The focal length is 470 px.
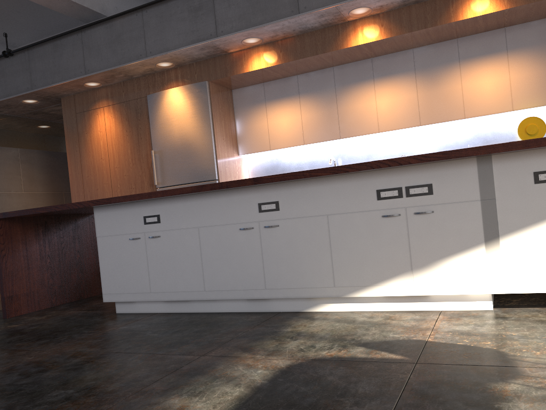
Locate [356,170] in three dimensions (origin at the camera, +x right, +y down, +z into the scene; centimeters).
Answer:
(39, -28, 292)

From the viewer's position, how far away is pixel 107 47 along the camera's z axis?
591 centimetres

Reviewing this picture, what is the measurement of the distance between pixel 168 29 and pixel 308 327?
13.9 ft

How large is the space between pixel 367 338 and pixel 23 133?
293 inches

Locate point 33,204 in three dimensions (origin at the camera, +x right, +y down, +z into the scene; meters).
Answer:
(-4.18, -0.17, 7.62)

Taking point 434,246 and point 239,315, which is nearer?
point 434,246

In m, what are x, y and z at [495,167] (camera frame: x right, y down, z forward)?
(1.17, -0.27, 2.72)

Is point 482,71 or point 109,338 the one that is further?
point 482,71

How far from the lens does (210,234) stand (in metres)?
3.51

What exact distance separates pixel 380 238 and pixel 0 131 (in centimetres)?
695

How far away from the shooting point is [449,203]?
2828mm

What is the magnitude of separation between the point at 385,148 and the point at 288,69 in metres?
1.54

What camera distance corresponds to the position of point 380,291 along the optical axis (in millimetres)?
3022

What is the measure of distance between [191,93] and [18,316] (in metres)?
3.20

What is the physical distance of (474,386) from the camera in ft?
5.65

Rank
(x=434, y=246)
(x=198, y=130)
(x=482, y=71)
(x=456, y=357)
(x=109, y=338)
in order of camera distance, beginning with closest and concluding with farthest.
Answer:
(x=456, y=357)
(x=434, y=246)
(x=109, y=338)
(x=482, y=71)
(x=198, y=130)

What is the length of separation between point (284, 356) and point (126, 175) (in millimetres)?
4930

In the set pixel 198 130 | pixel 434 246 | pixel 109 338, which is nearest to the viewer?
pixel 434 246

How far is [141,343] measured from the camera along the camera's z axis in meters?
2.88

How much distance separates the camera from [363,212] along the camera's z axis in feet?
9.97

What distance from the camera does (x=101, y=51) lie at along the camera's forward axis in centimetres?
597

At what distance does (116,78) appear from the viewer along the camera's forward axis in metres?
6.30

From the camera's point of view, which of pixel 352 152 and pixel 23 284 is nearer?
pixel 23 284
